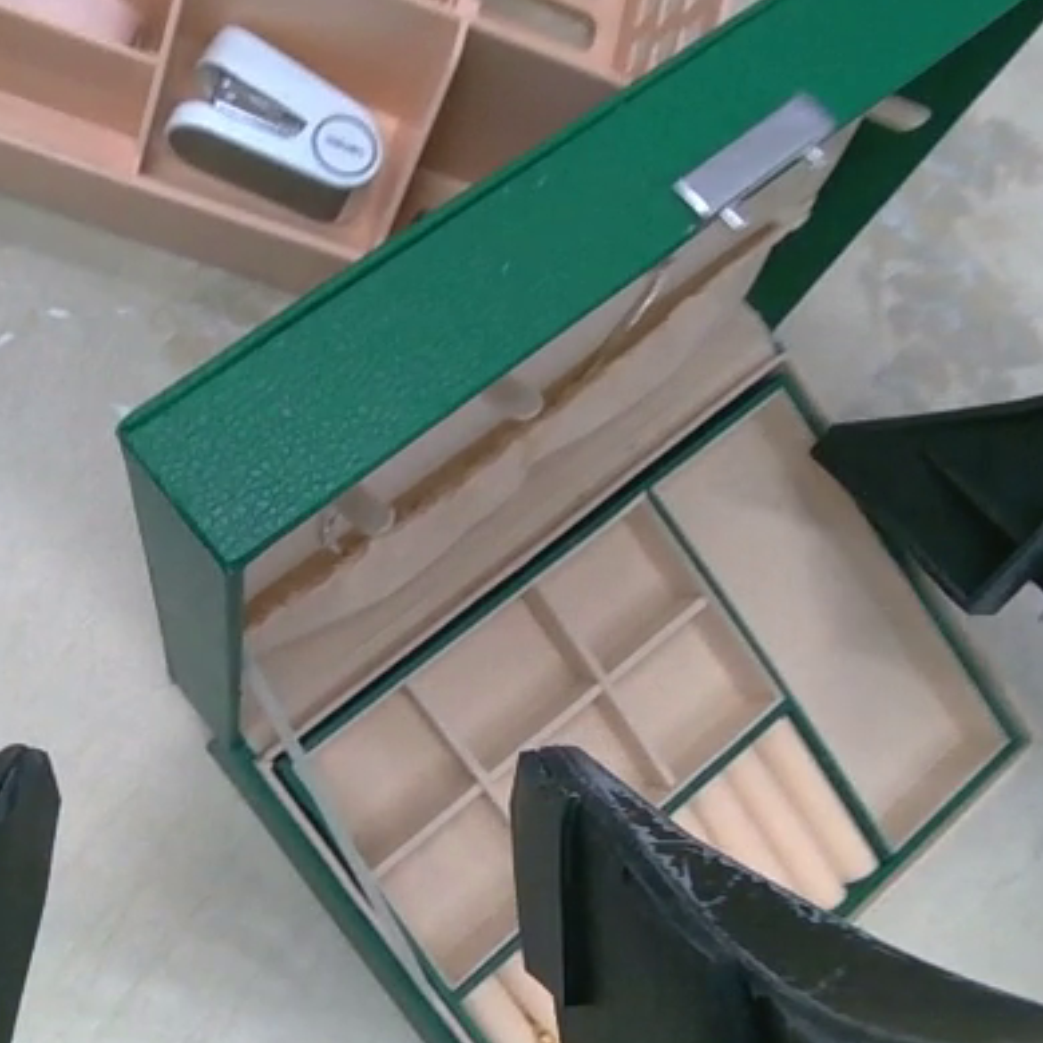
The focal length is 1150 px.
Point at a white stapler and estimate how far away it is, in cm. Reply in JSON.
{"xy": [274, 132], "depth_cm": 35.3}
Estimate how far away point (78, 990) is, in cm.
36.5
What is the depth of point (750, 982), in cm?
7.6
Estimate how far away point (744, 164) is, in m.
0.191
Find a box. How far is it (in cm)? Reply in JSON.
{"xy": [504, 533], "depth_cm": 34.7}
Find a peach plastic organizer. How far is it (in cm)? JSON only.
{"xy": [480, 25], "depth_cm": 33.3}
